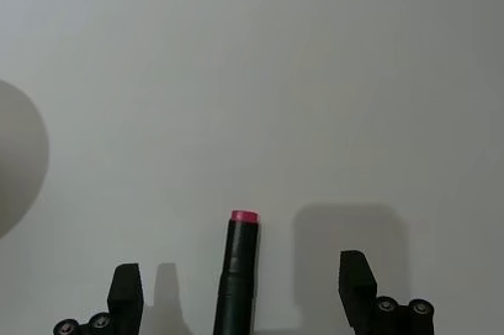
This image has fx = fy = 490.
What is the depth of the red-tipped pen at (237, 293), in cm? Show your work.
Real size ≈ 1.7 cm
Opposite edges: (219, 291), (255, 295)
Size in pixels = √((255 - 219)² + (295 - 291)²) = 36 px
Depth = focal length · real size / size in pixels = 490 · 1.7 / 36 = 23.1 cm
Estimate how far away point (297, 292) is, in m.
0.233
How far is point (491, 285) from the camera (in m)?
0.238
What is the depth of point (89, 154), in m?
0.251
